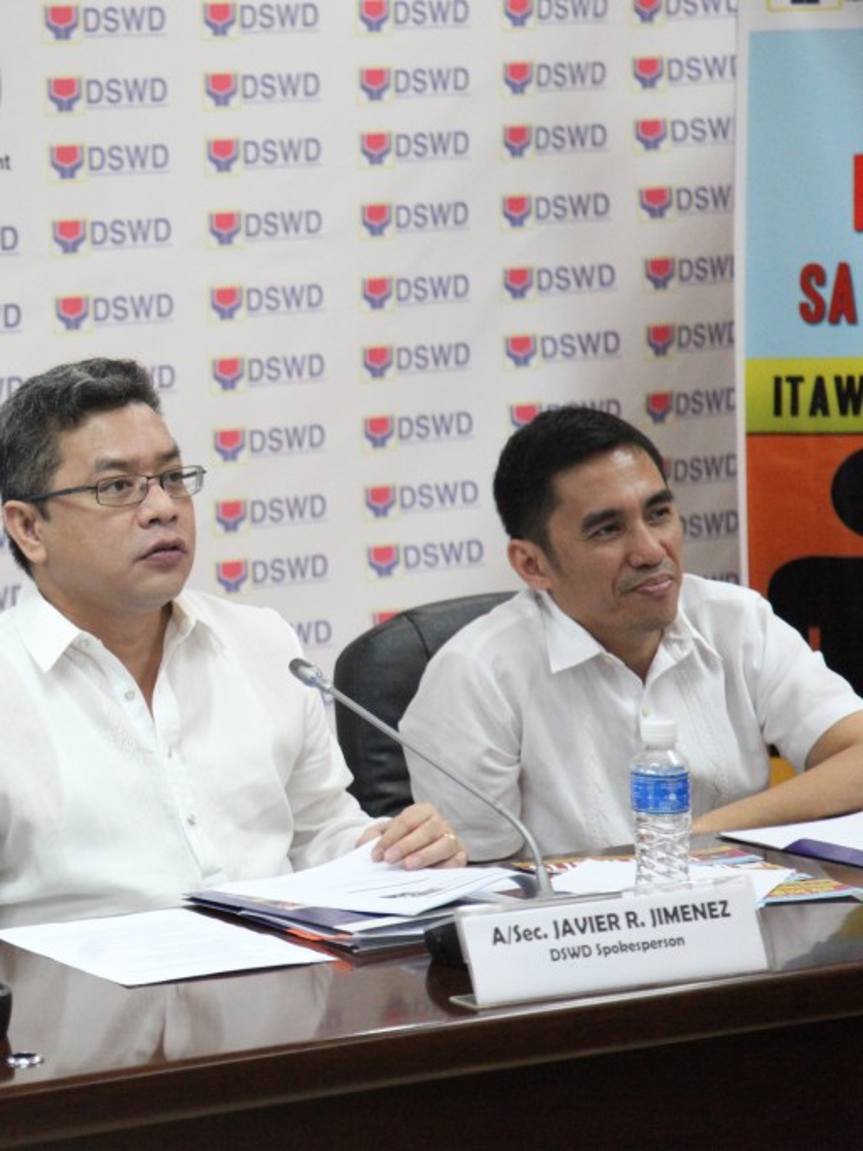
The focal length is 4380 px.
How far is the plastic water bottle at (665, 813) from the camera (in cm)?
485.0
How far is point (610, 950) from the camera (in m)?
4.484
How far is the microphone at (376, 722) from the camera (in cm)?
484.6
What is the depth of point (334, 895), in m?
4.777
